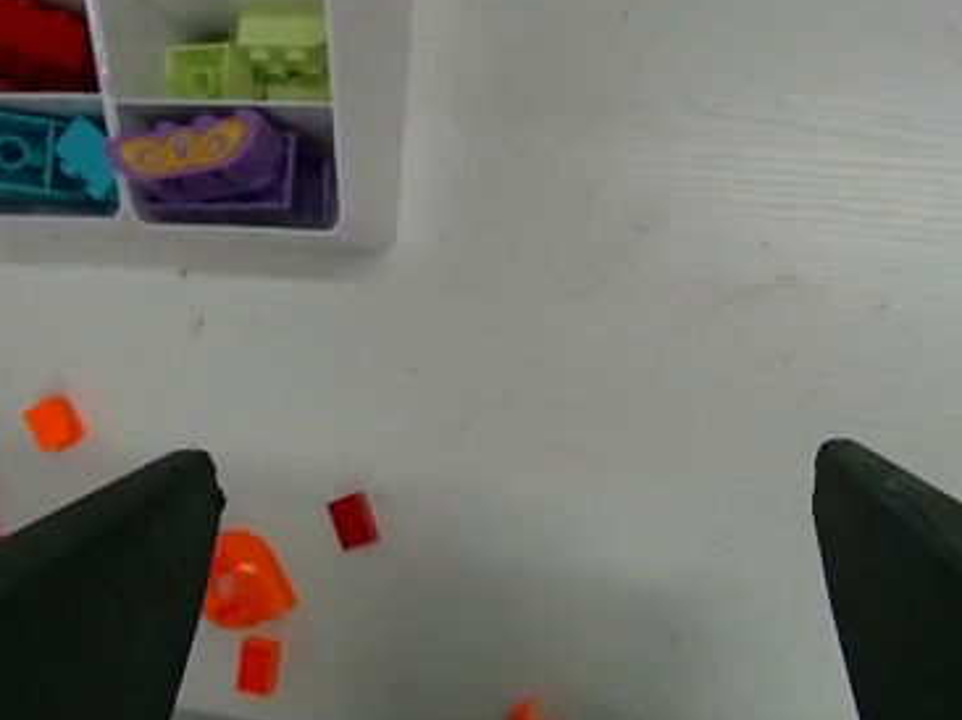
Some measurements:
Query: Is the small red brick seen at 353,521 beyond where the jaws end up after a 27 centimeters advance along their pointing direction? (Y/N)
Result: N
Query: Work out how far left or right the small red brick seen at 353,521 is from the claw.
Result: Left: 8.3 centimeters
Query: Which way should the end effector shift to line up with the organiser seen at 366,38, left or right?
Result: Left
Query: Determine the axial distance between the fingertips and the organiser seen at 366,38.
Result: Approximately 28.0 centimeters
